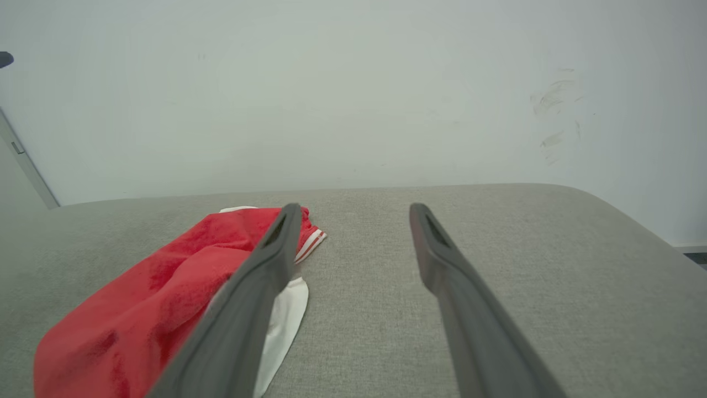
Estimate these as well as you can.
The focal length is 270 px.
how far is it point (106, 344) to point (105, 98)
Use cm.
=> 74.1 centimeters.
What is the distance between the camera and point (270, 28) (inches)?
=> 21.3 inches.
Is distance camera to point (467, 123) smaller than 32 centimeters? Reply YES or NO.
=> NO.
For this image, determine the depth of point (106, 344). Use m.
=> 0.159 meters.
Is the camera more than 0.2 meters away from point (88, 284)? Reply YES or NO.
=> YES.
